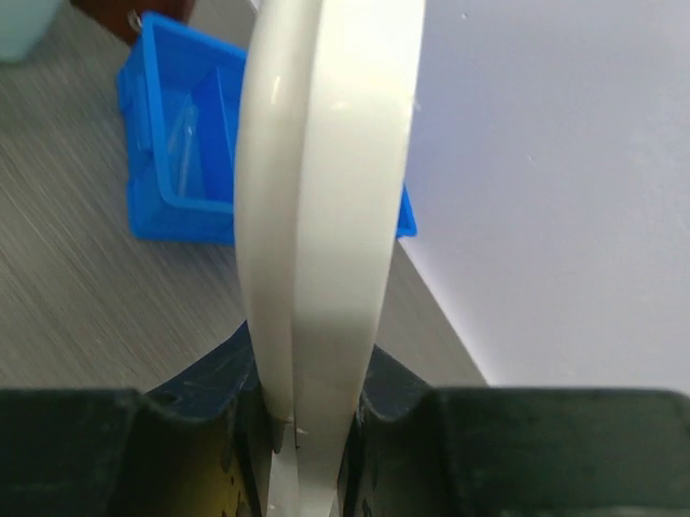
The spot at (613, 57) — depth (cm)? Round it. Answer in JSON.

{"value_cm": 53}

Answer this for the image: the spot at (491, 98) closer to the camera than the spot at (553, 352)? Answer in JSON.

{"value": true}

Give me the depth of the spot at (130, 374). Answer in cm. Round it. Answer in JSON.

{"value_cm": 38}

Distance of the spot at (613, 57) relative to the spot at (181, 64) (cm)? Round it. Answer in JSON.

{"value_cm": 47}

